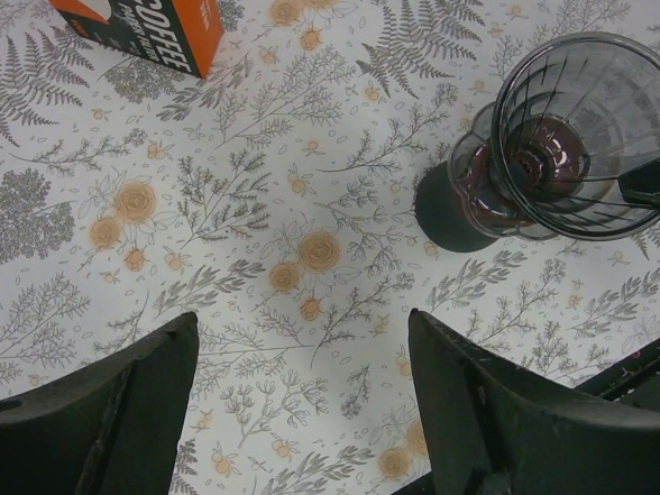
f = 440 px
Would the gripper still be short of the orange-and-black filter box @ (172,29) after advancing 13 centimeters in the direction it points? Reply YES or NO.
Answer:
YES
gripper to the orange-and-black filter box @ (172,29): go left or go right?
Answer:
left
